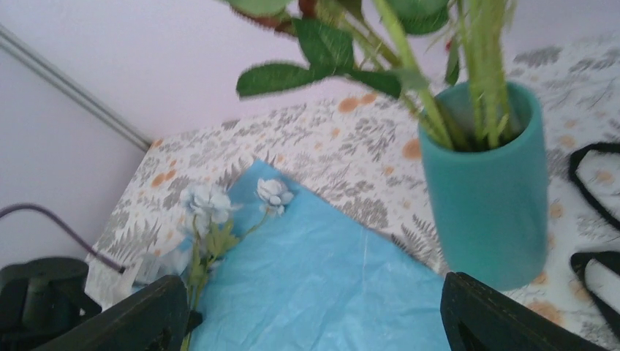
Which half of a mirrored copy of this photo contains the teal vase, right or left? left
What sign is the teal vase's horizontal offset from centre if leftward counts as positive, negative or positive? negative
